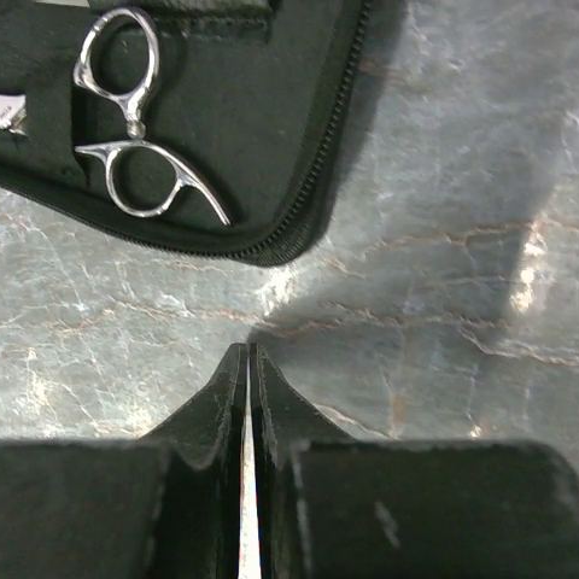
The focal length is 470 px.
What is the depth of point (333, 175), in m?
0.127
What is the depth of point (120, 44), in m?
0.132
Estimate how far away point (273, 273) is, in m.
0.142
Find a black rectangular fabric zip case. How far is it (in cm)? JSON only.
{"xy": [249, 103], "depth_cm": 12.3}
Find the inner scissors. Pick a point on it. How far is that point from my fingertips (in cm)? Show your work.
Where the fingertips would meet: at (249, 356), depth ~ 14.9 cm
Inner scissors: at (133, 101), depth ~ 13.0 cm
Forward = object depth - fingertip depth = 13.0 - 14.9 = -1.9 cm
Right of the fingertips ~ -3.2 cm
Down from the fingertips ~ -7.3 cm
Straight-line distance = sqrt(forward**2 + right**2 + down**2) = sqrt((-1.9)**2 + (-3.2)**2 + (-7.3)**2) = 8.2 cm
